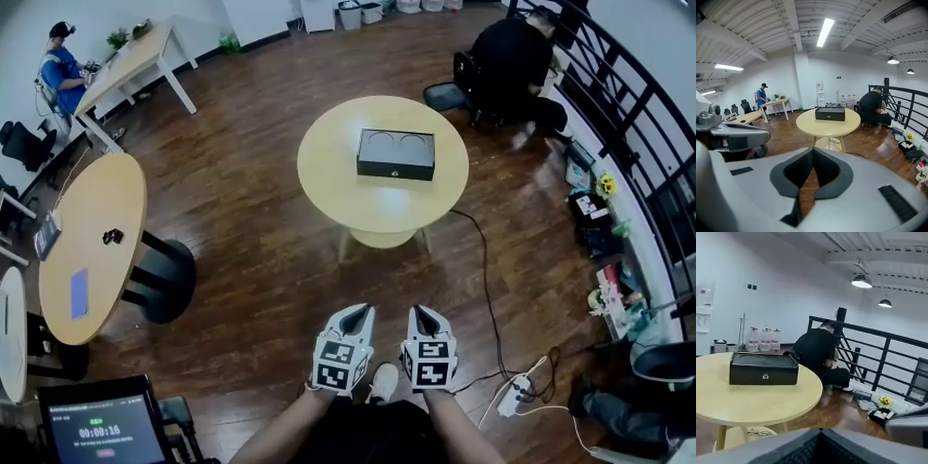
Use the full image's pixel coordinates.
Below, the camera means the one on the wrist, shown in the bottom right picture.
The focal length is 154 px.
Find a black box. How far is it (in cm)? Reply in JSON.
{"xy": [763, 369], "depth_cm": 50.6}
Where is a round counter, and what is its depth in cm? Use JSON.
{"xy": [708, 392], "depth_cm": 40.5}
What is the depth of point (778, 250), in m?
3.10
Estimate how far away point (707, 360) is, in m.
0.63
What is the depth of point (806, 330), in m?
4.46
